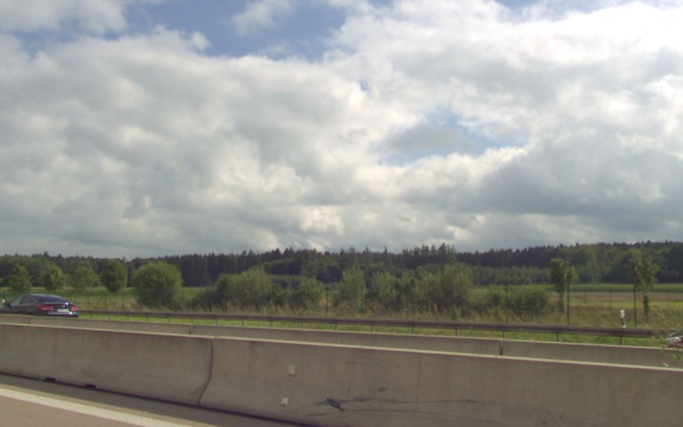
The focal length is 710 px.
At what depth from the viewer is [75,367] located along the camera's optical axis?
33.4 ft

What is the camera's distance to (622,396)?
5.34 m

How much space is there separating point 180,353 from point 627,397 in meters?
5.41

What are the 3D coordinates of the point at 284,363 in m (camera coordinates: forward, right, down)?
(7.58, -0.61, 1.58)

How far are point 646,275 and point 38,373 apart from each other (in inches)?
2626

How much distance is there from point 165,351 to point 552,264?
228 ft

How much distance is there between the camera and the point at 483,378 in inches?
238

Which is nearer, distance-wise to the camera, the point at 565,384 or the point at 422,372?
the point at 565,384

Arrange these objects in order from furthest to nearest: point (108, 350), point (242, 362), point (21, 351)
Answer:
1. point (21, 351)
2. point (108, 350)
3. point (242, 362)

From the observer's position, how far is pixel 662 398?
16.9 feet

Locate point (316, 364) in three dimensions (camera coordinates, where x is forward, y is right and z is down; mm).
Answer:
(7280, -262, 1524)

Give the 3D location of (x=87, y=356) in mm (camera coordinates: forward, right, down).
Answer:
(10147, -3713, 2035)

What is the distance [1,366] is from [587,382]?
32.1 feet

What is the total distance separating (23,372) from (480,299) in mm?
72267

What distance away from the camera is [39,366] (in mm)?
10836

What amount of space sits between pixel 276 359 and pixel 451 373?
7.26 ft

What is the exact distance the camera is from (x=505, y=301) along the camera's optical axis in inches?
2920

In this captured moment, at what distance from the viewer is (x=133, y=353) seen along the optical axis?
9.37 m

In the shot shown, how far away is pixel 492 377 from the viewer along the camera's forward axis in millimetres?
6021

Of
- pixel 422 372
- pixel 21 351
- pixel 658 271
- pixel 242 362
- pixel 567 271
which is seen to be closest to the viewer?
pixel 422 372

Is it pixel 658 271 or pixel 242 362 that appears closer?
pixel 242 362

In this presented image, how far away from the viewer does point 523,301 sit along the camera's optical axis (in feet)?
244

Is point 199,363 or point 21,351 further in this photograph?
point 21,351
